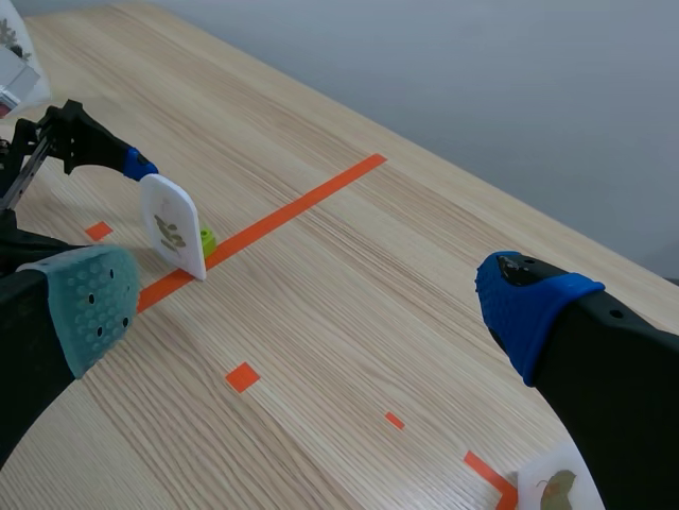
### The surface at (x=446, y=419) further away than the surface at (x=104, y=273)?
yes

### The surface at (x=384, y=211) further away than the surface at (x=538, y=112)?
no

### The surface at (x=329, y=166) further away than the leaf card near (x=172, y=226)?
yes

### The surface at (x=644, y=309) further away than the surface at (x=434, y=448)?
yes

### Could you tell me how far apart the leaf card near (x=172, y=226) and the surface at (x=434, y=448) really are, in inches? Round it.
roughly 11 in

